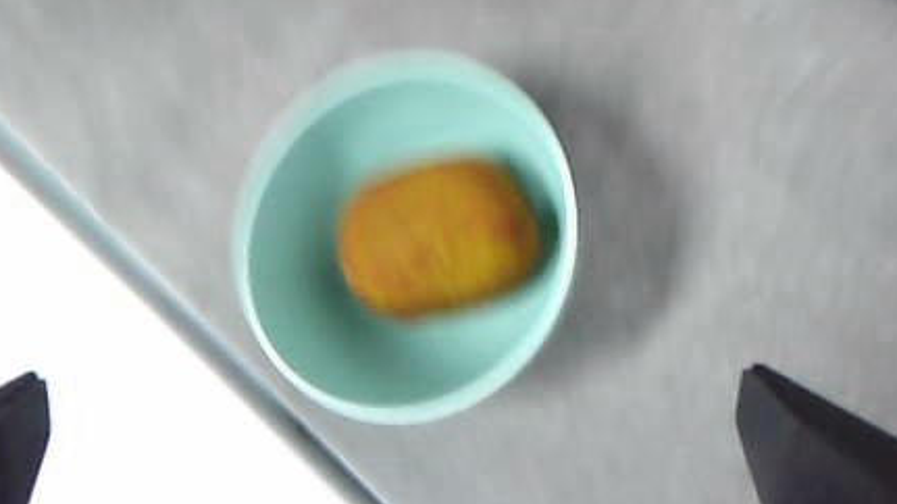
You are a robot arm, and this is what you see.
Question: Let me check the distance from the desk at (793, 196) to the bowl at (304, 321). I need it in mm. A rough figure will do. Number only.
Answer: 169

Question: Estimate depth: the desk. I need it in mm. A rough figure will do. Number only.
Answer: 309

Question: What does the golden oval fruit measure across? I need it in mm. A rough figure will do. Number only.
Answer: 69

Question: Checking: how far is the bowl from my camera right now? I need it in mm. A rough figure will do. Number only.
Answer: 328

